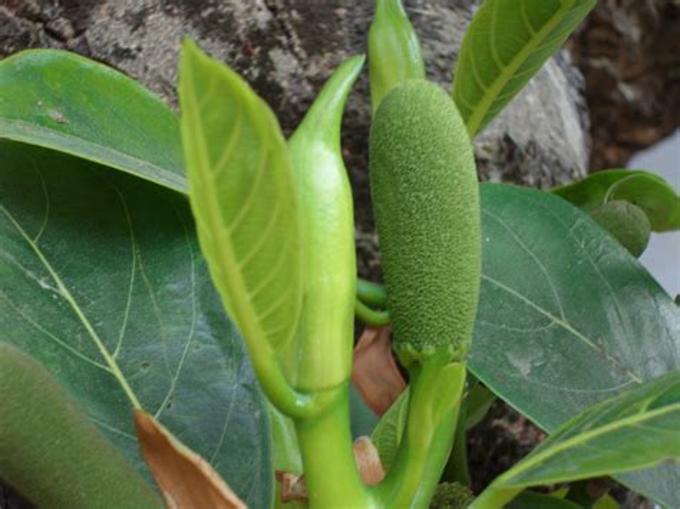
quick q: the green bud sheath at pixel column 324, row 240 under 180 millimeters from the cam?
no
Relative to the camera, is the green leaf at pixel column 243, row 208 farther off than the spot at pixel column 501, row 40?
no
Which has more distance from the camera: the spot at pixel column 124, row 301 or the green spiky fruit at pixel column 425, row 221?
spot at pixel column 124, row 301
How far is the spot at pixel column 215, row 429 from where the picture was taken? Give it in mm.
307
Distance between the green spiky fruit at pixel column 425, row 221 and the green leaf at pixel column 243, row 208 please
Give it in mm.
45
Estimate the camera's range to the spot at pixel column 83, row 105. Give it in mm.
315
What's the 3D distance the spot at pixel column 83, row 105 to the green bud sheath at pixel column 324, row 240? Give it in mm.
87
